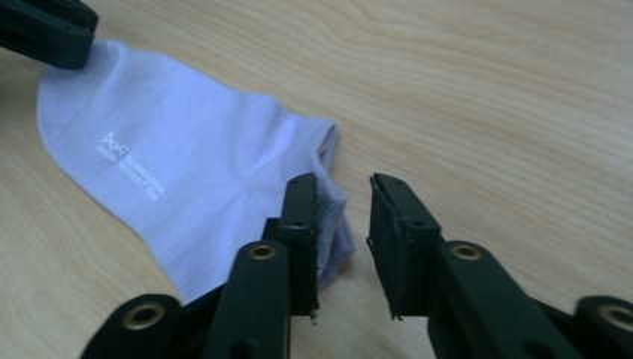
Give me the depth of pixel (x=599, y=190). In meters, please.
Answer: 0.13m
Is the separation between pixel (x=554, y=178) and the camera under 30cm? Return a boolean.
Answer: True
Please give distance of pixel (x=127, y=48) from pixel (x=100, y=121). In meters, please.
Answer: 0.05m
